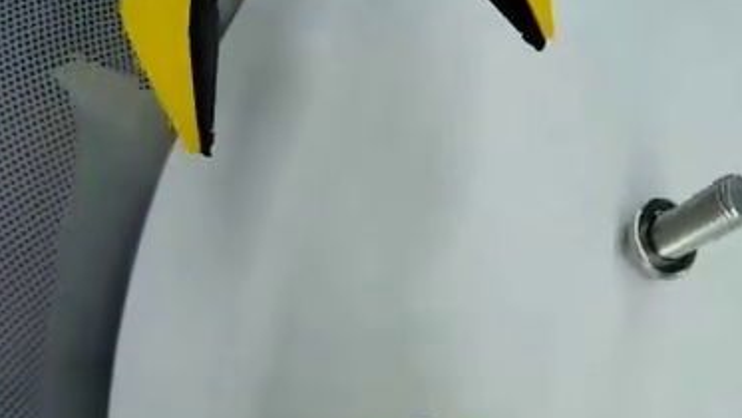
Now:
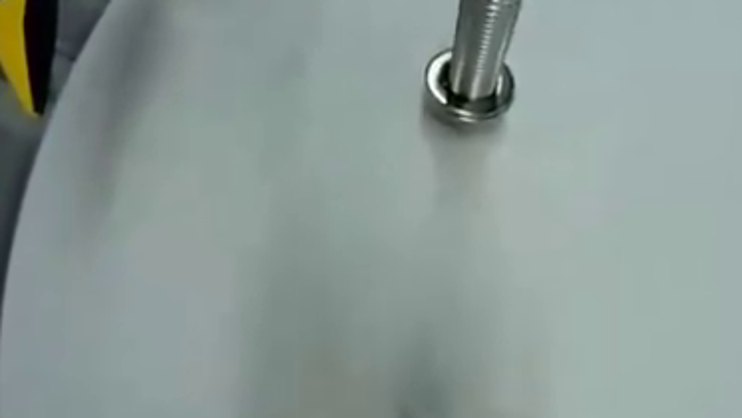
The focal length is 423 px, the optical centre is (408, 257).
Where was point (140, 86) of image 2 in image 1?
[297, 136]
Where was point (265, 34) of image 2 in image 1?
[454, 113]
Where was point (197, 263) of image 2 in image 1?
[387, 374]
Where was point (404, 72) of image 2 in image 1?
[596, 199]
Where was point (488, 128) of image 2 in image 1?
[658, 273]
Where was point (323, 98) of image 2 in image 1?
[522, 214]
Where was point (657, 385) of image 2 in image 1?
out of view
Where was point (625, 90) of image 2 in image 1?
out of view
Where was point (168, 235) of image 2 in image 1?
[350, 338]
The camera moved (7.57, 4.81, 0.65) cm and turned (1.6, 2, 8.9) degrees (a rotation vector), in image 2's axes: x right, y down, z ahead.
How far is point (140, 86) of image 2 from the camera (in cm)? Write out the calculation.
In image 1: (297, 136)
Lens distortion: too large to triangulate
Depth ≈ 17.4 cm
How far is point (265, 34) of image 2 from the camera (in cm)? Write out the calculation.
In image 1: (454, 113)
Lens distortion: too large to triangulate
Depth ≈ 18.1 cm
